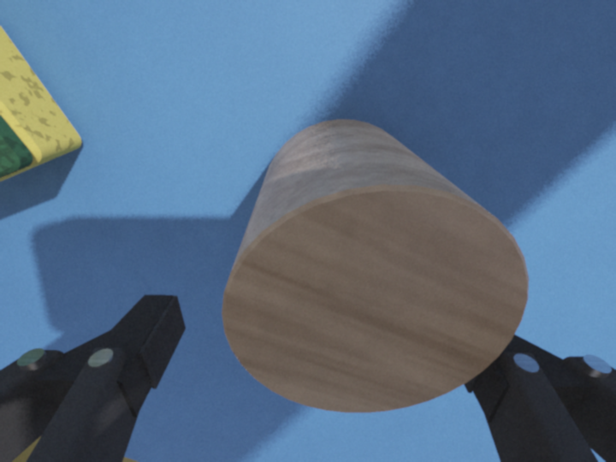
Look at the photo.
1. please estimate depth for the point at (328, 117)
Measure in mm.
about 94mm
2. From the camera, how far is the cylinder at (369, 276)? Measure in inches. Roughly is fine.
about 2in
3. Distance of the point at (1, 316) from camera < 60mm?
no
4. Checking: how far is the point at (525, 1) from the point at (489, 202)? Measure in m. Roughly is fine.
about 0.06m
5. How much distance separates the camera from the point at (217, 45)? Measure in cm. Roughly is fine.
about 8cm
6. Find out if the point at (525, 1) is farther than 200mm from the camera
no
